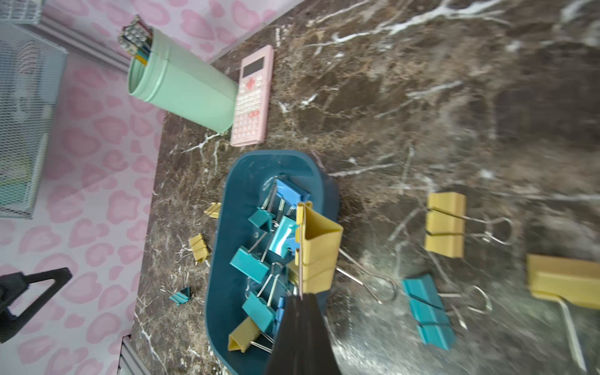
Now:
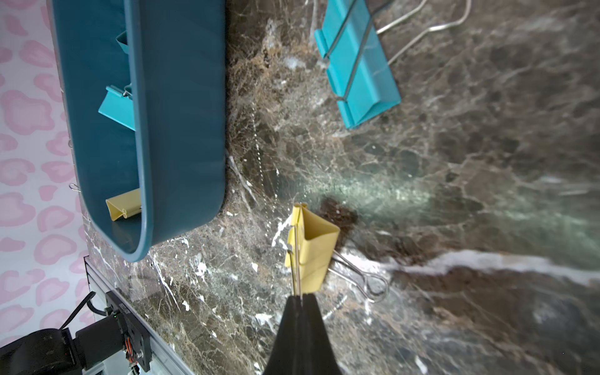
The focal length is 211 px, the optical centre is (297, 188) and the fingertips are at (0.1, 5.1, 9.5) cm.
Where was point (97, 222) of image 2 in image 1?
[217, 348]
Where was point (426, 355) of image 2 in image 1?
out of view
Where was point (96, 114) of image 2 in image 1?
[227, 264]
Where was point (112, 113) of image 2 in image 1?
[239, 265]
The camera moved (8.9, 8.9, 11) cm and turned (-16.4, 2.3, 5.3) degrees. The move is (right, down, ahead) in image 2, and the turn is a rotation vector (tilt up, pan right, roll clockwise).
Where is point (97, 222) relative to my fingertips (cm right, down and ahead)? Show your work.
Same point in image 1: (217, 348)
Lens distortion: small
Corrected for the turn = (217, 348) rotated by (16.4, -2.3, -5.3) degrees = (231, 275)
Disparity in x = 231 - 97 = 134 px
Pixels from centre = 231 - 297 = -66 px
Depth = (focal length × move right - pixels from centre × move ahead) / disparity = (211 × 8.9 - (-66) × 11) / 134 = (1877.9 - (-726)) / 134 = 2603.9 / 134 = 19.4 cm
Right of the camera = (x - centre x) × depth / focal length = (97 - 297) × 19.4 / 211 = -18.4 cm
Down from the camera = (y - centre y) × depth / focal length = (222 - 188) × 19.4 / 211 = 3.1 cm
From the fingertips = (right, down, depth) - fingertips = (-18.4, 3.1, 19.4) - (0.1, 5.1, 9.5) = (-18.5, -2.0, 9.9) cm
If I closed now, would that point be between the fingertips? no
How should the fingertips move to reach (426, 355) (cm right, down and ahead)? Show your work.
Same point in image 1: out of view, so can't triangulate
Estimated depth ≈ 10.6 cm
Right of the camera ≈ 6.5 cm
Down from the camera ≈ 7.9 cm
From the fingertips = (right, down, depth) - fingertips = (6.5, 7.9, 10.6) - (0.1, 5.1, 9.5) = (6.4, 2.8, 1.1) cm
If I closed now, would that point be between the fingertips? no
